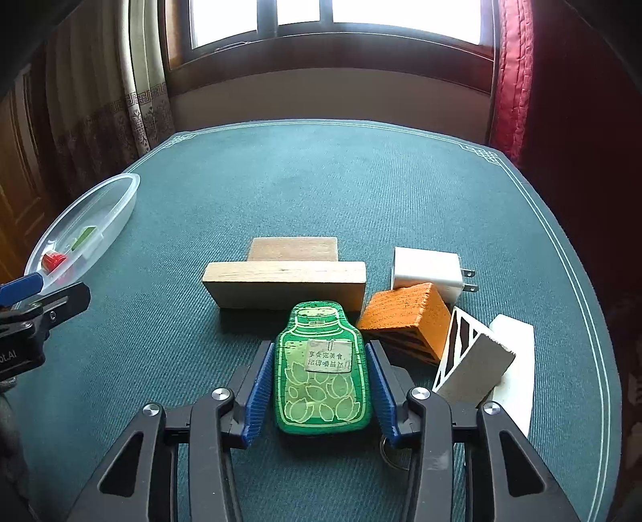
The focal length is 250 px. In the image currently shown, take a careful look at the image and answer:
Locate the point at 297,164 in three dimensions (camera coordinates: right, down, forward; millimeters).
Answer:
(-30, -141, 273)

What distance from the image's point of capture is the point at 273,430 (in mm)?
103

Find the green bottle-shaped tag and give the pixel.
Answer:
(321,369)

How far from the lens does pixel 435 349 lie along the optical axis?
0.11 metres

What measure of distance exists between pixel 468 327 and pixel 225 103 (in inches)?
33.92

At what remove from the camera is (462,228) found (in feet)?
0.64

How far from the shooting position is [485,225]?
198mm

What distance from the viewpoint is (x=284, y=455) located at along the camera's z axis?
95 millimetres

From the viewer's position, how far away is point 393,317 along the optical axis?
4.69 inches

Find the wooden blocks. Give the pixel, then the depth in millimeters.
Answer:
(285, 281), 123 millimeters

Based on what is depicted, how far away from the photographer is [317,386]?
0.321 ft

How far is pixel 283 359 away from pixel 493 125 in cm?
66.9

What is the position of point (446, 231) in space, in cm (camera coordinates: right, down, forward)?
(10.7, -4.4, 19.1)

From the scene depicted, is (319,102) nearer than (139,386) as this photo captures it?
No

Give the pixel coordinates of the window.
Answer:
[321,15]

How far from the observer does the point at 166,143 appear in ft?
1.43

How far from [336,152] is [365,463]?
0.33 metres

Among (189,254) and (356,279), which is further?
(189,254)

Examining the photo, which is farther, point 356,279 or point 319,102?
point 319,102

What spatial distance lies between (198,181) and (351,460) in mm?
323
